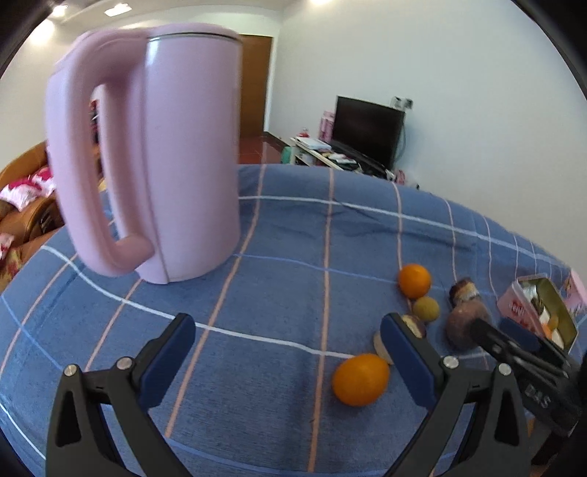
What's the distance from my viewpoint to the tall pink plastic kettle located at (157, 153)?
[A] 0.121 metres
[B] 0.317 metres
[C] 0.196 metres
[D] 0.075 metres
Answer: A
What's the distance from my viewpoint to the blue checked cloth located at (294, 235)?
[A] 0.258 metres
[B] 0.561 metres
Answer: A
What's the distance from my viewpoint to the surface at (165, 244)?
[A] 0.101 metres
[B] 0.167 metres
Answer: B
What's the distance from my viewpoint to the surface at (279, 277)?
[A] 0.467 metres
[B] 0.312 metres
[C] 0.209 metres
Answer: C
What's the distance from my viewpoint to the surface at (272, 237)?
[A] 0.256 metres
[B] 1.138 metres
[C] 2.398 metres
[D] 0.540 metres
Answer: A
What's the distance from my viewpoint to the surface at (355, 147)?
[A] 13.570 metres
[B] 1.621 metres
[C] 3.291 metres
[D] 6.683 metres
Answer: B
